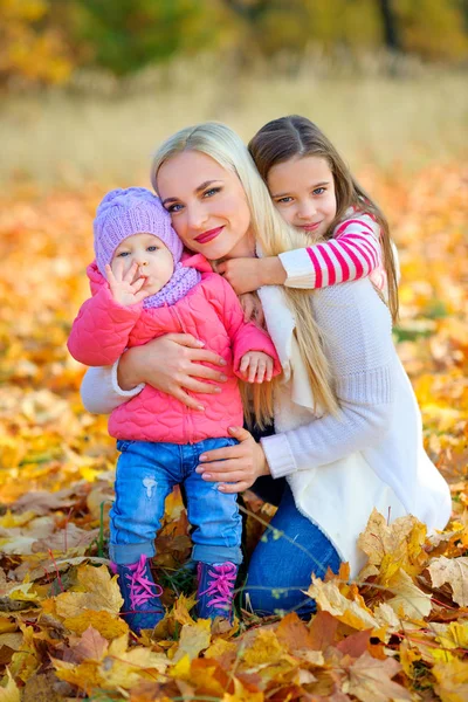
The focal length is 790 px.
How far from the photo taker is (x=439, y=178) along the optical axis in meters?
9.52

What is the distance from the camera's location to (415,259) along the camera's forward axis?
6.60 meters

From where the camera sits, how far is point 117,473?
88.0 inches

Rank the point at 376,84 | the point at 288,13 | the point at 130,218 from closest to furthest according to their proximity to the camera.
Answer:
the point at 130,218, the point at 376,84, the point at 288,13

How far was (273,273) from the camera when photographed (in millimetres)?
2260

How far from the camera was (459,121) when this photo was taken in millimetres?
11781

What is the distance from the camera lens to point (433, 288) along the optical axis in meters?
5.79

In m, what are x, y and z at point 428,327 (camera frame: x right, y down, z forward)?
(1.23, -0.15, 4.98)

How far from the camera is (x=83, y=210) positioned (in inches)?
384

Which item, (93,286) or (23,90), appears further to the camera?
(23,90)

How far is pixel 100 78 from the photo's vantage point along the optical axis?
598 inches

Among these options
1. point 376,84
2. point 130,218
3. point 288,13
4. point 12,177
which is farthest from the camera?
point 288,13

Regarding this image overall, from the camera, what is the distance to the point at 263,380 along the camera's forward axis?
2.32m

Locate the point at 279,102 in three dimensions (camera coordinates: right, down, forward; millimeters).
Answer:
(743, -4103, 13023)

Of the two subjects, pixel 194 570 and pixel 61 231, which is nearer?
pixel 194 570

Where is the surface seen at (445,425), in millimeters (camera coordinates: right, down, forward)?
(889, 313, 3322)

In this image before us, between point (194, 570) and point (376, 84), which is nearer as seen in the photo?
point (194, 570)

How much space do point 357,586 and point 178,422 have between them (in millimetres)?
667

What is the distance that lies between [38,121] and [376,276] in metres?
11.7

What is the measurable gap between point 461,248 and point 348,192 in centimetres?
454

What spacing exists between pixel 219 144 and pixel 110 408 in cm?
85

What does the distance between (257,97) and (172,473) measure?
12.3 metres

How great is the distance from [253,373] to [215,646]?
719 mm
